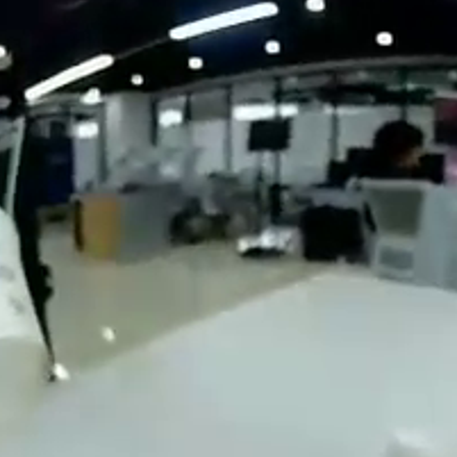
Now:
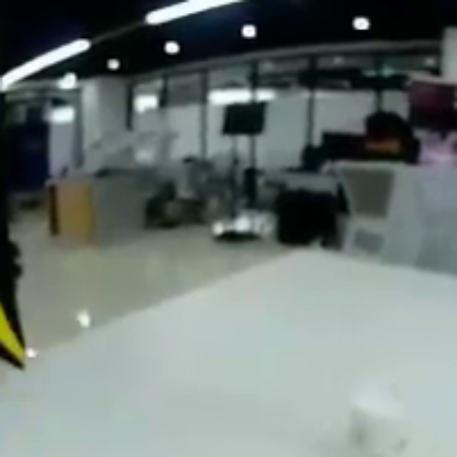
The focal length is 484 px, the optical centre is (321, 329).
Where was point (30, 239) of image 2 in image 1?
[57, 255]
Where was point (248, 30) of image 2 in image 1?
[272, 46]
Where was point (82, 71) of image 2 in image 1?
[106, 86]
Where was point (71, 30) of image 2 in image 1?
[95, 46]
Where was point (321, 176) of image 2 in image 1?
[346, 192]
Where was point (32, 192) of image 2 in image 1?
[58, 207]
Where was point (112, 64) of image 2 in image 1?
[136, 80]
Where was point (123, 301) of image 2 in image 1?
[150, 319]
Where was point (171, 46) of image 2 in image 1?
[195, 62]
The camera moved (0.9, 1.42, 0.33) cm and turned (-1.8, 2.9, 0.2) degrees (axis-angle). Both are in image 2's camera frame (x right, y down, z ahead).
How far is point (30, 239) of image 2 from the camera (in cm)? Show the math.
Same point in image 1: (57, 255)
Lens distortion: too large to triangulate
Depth ≈ 515.7 cm
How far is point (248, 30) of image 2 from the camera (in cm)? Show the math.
Same point in image 1: (272, 46)
Lens distortion: too large to triangulate
Depth ≈ 505.3 cm
